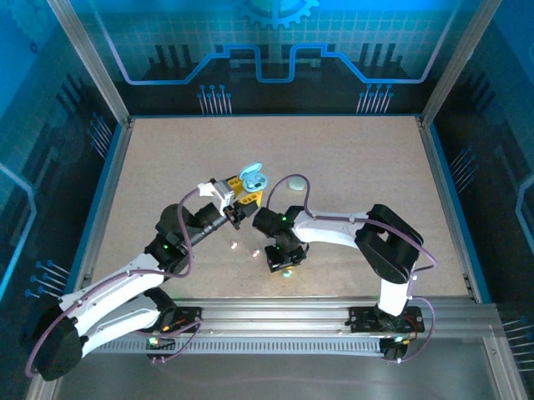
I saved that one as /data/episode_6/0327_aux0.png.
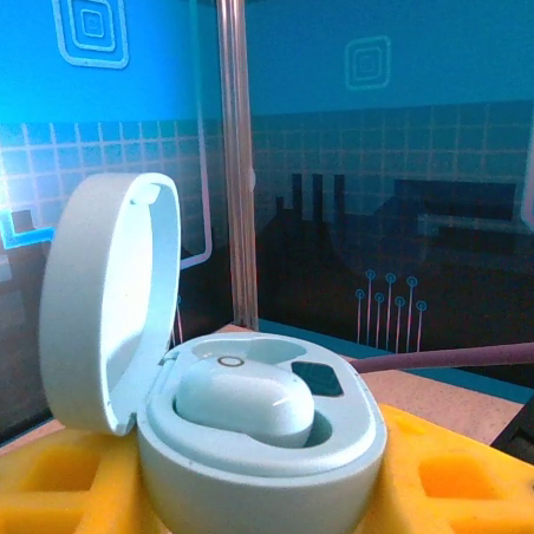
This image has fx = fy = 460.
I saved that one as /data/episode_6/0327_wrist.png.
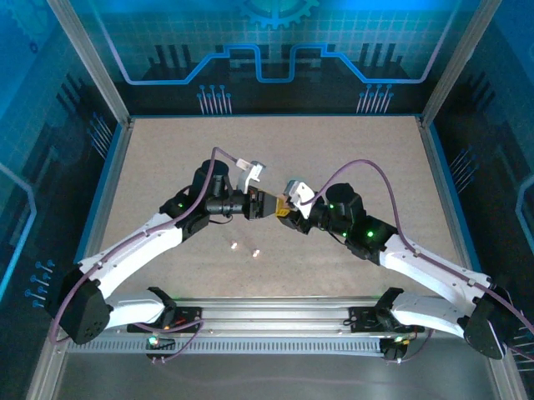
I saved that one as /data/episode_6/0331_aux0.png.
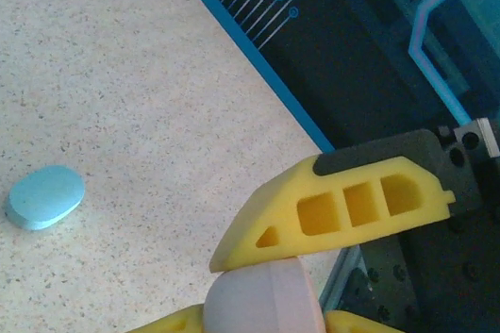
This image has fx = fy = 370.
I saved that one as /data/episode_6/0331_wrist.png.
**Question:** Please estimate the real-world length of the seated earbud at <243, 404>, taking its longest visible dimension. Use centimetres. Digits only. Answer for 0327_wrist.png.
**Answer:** 2.3

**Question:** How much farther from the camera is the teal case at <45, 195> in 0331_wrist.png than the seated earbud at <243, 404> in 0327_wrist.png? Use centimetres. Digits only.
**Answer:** 21.4

